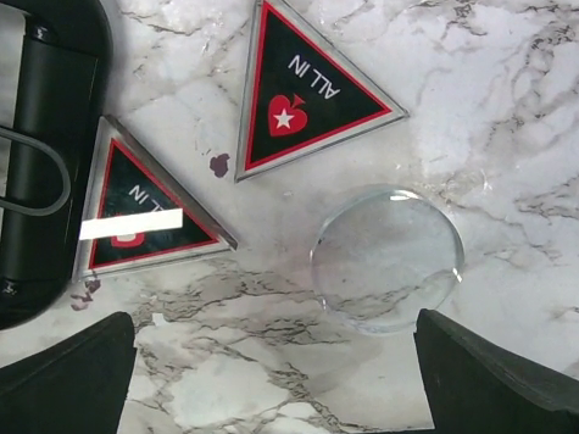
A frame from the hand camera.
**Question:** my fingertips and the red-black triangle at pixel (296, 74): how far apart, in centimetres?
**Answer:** 8.9 cm

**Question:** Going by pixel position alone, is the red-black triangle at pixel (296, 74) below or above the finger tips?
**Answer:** above

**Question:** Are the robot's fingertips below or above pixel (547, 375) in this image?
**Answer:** above

